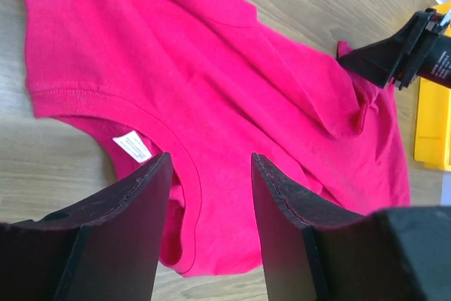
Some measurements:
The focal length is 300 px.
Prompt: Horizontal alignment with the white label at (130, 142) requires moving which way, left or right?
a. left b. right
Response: a

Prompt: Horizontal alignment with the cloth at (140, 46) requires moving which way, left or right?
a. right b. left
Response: b

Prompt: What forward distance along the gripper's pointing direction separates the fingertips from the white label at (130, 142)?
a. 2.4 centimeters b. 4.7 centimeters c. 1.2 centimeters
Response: b

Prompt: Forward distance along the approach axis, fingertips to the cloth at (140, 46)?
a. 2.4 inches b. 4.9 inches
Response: b

